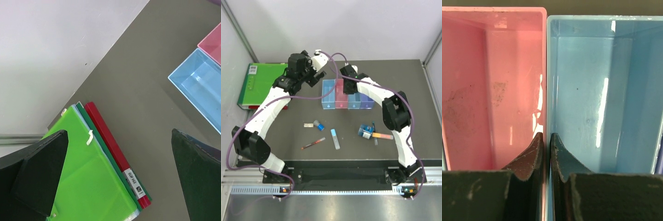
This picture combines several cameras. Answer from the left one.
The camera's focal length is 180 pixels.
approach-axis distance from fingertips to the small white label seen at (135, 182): 6 centimeters
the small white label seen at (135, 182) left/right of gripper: right
